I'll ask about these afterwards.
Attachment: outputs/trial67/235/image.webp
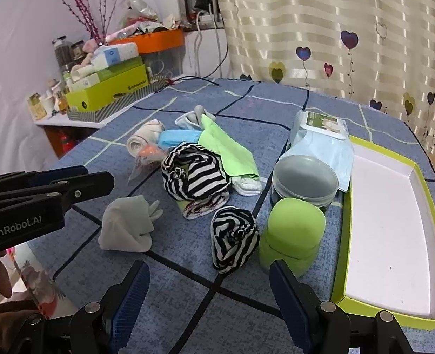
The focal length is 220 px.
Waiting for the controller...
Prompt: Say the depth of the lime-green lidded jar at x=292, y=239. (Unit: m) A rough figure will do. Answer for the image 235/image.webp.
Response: 0.15 m

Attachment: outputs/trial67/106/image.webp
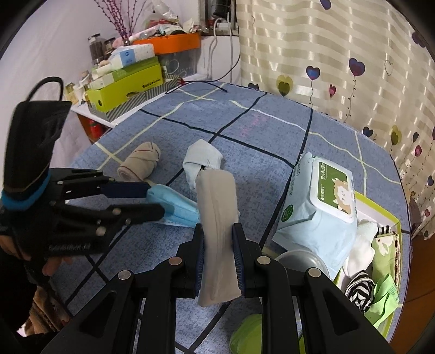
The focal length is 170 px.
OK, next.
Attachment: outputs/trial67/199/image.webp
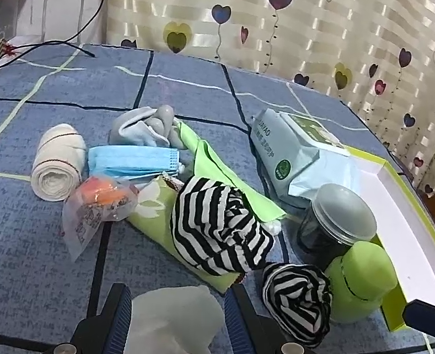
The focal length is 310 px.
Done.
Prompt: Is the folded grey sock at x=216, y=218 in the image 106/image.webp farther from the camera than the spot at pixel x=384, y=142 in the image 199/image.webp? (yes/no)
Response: no

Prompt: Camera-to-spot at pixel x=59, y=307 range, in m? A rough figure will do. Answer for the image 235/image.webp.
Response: 0.16 m

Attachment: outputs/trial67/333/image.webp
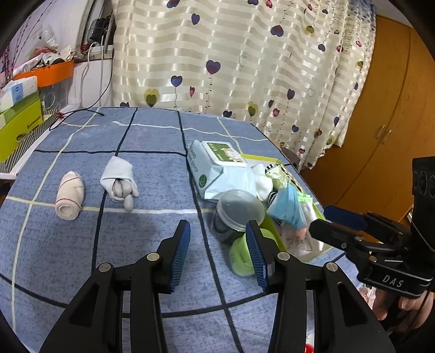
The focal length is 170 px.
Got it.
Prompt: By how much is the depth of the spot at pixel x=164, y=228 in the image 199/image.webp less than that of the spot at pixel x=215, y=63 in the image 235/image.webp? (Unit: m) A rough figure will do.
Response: 0.57 m

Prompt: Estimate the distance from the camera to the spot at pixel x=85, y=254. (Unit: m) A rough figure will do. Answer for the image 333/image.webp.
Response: 0.16 m

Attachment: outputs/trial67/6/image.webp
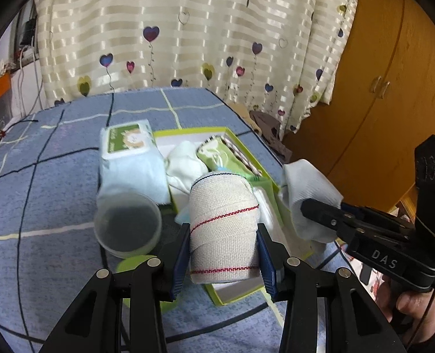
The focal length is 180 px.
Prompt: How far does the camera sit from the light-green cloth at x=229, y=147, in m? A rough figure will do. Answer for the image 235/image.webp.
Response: 0.28 m

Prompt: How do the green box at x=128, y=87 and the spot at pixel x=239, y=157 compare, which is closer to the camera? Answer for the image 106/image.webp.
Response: the spot at pixel x=239, y=157

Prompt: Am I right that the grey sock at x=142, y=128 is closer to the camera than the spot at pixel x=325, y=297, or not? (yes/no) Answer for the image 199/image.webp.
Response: no

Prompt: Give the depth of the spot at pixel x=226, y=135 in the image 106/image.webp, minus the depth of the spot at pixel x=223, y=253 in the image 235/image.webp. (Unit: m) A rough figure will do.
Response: 0.14 m

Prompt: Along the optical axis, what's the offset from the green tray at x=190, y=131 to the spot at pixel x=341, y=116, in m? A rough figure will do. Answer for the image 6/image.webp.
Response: 0.40 m

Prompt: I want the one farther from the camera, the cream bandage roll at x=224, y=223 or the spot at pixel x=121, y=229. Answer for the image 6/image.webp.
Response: the spot at pixel x=121, y=229

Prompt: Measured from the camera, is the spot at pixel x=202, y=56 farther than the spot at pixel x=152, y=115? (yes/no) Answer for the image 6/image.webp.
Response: yes

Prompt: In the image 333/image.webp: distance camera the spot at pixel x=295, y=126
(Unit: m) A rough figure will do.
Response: 0.93 m

